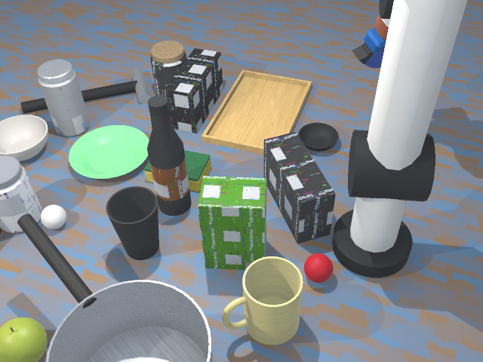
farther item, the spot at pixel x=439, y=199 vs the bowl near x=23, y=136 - The bowl near x=23, y=136
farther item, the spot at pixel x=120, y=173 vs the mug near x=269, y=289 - The spot at pixel x=120, y=173
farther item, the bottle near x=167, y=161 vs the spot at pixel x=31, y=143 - The spot at pixel x=31, y=143
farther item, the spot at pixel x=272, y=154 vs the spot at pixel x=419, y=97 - The spot at pixel x=272, y=154
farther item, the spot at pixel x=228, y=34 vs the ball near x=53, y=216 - The spot at pixel x=228, y=34
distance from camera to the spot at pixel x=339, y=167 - 102.7 centimetres
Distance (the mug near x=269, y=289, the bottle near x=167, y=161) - 26.0 centimetres
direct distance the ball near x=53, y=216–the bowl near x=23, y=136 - 28.6 centimetres
